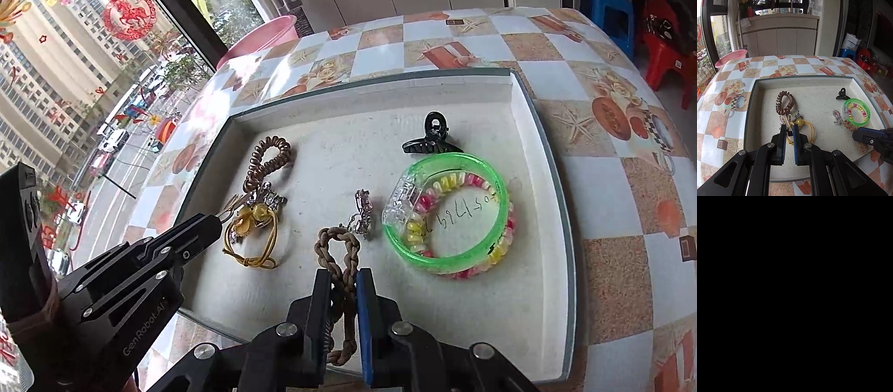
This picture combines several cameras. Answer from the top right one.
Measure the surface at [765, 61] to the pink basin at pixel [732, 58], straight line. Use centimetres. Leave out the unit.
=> 85.9
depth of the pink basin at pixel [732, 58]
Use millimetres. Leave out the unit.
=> 859
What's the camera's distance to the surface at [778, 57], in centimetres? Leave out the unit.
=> 39.5
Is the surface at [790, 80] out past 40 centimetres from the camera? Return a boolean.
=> False
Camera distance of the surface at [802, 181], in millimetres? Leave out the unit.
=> 101
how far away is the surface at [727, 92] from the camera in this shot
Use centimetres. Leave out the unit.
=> 21.6
